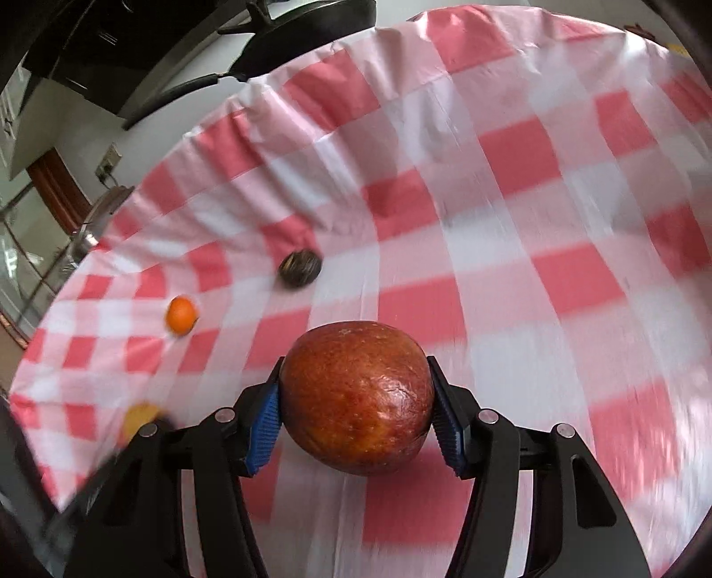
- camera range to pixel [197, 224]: 25.9 cm
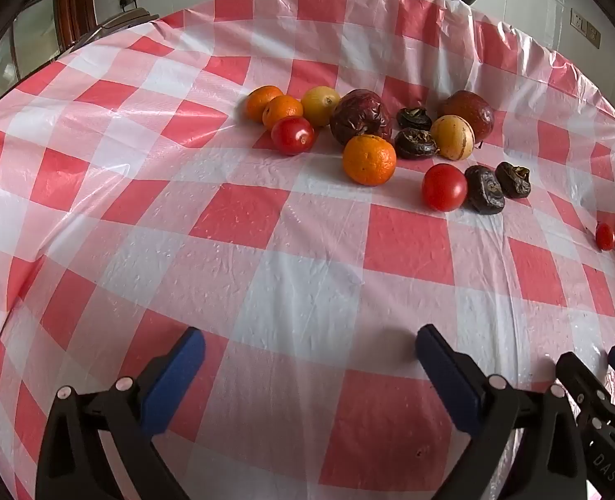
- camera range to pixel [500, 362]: 9.9 cm
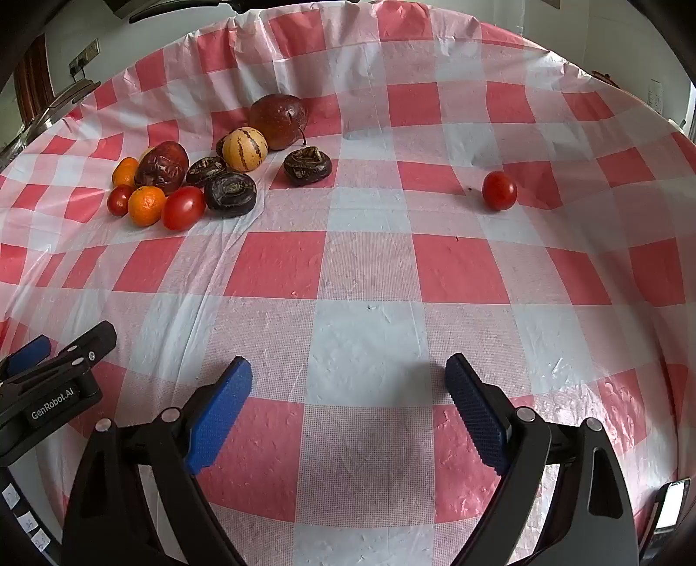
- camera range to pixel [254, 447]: 9.9 cm
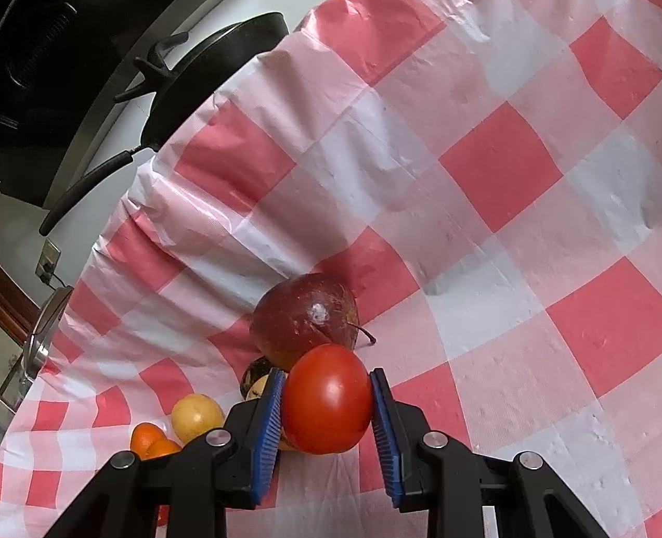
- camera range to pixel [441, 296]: 18.5 cm
